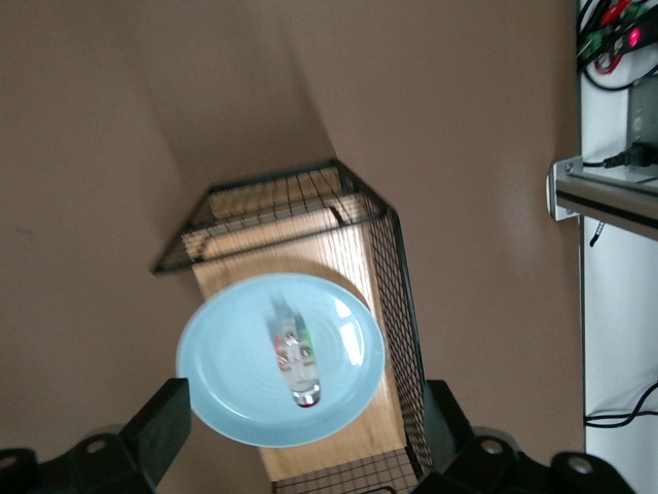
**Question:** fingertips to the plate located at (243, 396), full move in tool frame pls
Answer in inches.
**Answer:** Measured from the fingertips in the gripper's frame, the plate located at (243, 396) lies 3.0 in left, 3.8 in down and 8.4 in forward.

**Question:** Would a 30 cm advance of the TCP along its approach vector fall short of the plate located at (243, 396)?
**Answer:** no

